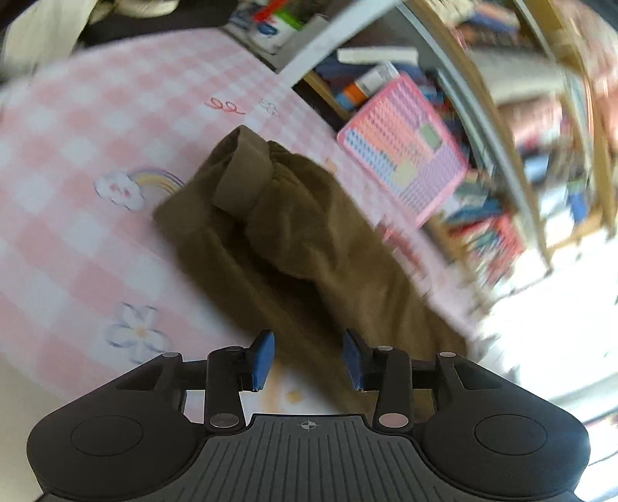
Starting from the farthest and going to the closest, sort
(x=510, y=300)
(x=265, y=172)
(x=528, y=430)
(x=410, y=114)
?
(x=510, y=300), (x=410, y=114), (x=265, y=172), (x=528, y=430)

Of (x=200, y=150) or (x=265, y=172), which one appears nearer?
(x=265, y=172)

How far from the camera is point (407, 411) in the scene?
2.46 inches

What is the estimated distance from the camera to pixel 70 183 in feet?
0.474

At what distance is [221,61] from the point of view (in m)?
0.352

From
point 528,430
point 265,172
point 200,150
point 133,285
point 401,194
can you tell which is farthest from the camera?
point 401,194

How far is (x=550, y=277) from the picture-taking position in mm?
708

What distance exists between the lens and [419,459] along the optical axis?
0.045 meters

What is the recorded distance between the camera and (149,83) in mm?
230

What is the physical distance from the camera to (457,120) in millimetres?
554

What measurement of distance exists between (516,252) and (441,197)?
435 mm

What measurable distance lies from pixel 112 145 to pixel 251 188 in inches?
5.04

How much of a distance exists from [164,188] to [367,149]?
0.442 m

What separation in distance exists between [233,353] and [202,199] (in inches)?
5.33

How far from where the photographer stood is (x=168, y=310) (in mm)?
174

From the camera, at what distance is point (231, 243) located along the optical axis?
211mm

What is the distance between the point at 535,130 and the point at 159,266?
2.387 feet

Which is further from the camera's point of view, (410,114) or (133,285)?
(410,114)

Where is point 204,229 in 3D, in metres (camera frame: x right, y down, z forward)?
(-0.074, -0.026, 0.191)

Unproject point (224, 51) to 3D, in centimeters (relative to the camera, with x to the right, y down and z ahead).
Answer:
(-14.6, -36.4, 37.4)

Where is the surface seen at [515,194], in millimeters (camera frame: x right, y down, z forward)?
(613, -217, 685)

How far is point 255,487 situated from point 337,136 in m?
0.558

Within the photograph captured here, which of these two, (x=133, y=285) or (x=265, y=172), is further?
(x=265, y=172)
